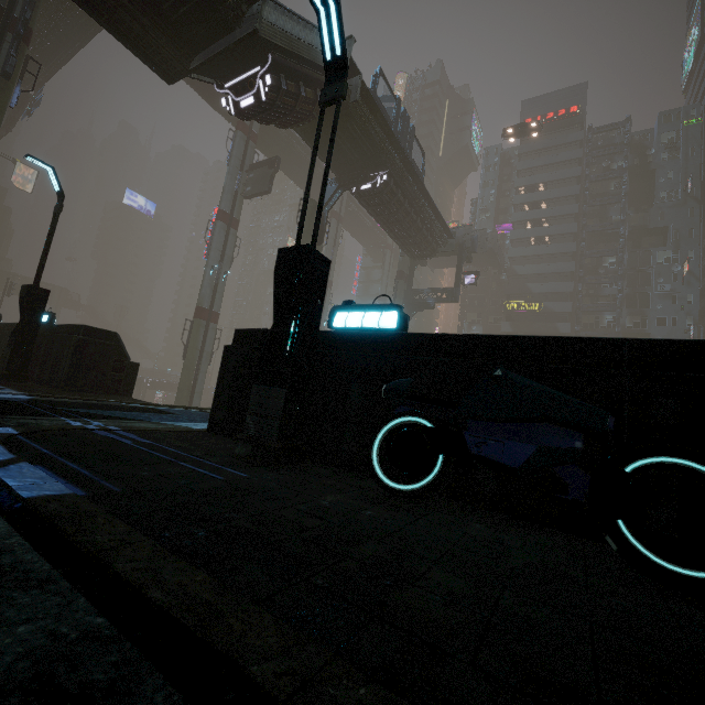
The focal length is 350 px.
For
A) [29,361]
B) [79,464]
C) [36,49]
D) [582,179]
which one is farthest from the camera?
[582,179]

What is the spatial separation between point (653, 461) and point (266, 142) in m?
47.5

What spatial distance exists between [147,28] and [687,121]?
6792 centimetres

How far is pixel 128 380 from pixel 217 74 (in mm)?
14870

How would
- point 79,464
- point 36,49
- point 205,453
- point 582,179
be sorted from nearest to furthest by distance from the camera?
1. point 79,464
2. point 205,453
3. point 36,49
4. point 582,179

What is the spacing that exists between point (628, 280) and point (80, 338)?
61.1 m

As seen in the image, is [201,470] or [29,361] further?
[29,361]

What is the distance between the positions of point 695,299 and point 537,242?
20.4m

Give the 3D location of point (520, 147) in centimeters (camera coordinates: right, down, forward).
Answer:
(2751, -3364, 5772)

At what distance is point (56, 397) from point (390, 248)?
183ft

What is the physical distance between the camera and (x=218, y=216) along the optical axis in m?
31.3

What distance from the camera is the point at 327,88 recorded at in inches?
222

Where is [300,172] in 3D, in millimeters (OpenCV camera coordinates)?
(-6749, -23232, 45469)

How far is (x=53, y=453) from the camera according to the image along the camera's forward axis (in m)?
3.44

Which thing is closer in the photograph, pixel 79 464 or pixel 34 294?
pixel 79 464

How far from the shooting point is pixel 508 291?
54062 millimetres

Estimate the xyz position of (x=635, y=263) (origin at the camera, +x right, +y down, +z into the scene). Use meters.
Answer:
(39.30, -12.33, 49.03)

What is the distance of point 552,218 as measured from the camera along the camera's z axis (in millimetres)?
53219

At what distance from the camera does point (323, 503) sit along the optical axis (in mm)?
3158

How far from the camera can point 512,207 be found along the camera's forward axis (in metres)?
58.8

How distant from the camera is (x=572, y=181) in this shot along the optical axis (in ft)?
173

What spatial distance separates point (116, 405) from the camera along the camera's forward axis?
851 centimetres
